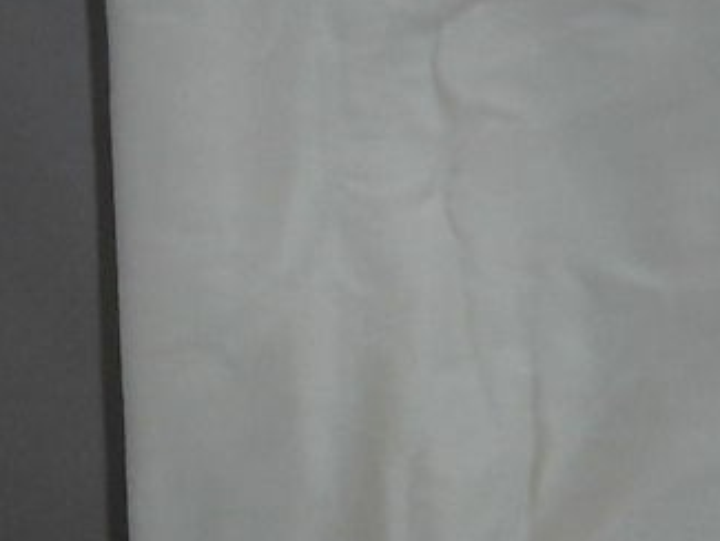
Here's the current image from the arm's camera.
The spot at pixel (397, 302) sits 19 centimetres from the camera.
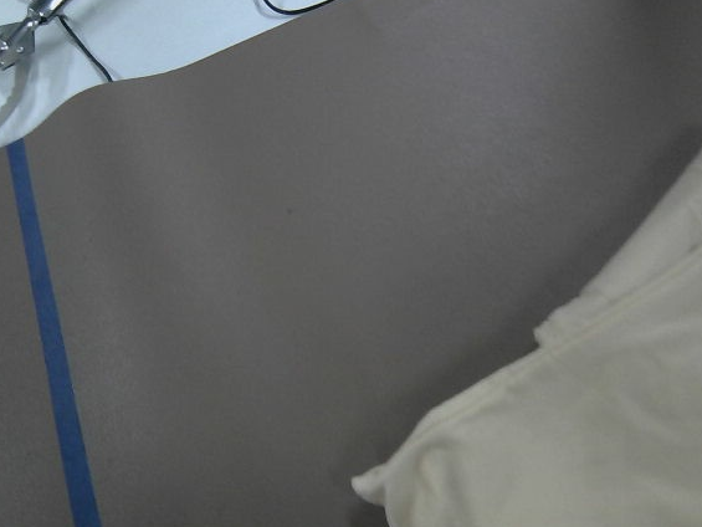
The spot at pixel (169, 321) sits 26 centimetres from the camera.
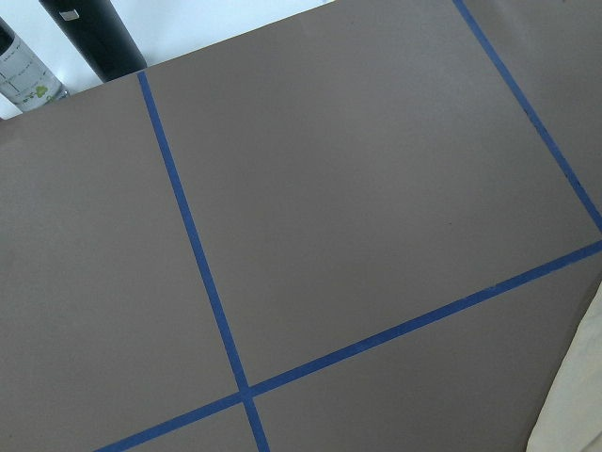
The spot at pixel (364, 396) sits 42 centimetres from the camera.
